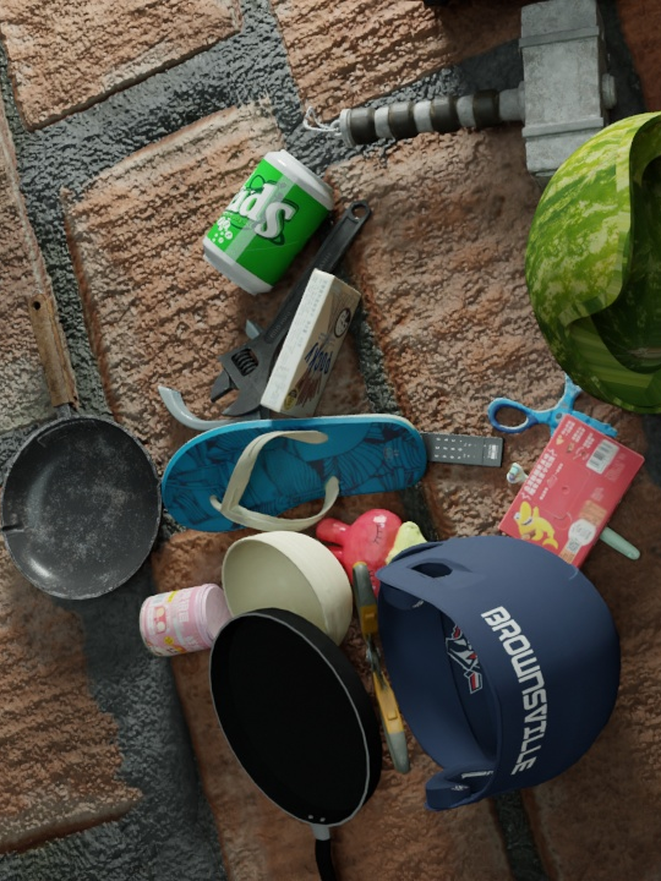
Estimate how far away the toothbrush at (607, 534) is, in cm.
110.9
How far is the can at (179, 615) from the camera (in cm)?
118.5
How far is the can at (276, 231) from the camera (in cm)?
118.8
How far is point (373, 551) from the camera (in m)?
1.123
